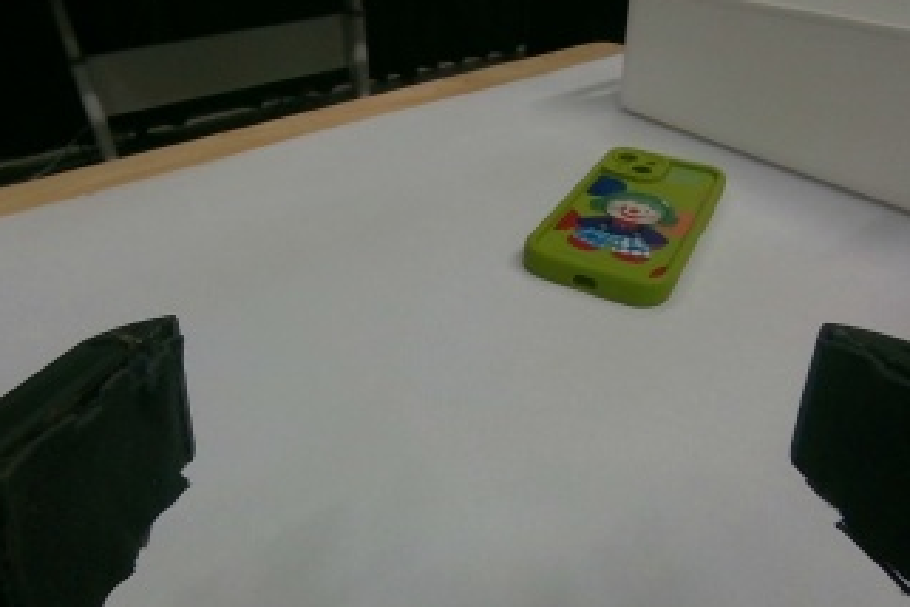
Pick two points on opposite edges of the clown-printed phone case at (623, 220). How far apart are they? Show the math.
Actual size ≈ 7.5 cm
Edge pixels: (561, 200), (693, 244)
Apparent size = √((693 - 561)² + (244 - 200)²) = 139 px
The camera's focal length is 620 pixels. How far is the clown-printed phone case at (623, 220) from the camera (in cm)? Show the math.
Depth = focal length · actual size / apparent size = 620 · 7.5 / 139 = 33.5 cm
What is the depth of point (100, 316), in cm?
28.9
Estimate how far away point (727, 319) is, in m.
0.283
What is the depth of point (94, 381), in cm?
7.1
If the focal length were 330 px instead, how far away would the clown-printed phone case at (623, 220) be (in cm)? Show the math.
Depth = focal length · actual size / apparent size = 330 · 7.5 / 139 = 17.8 cm
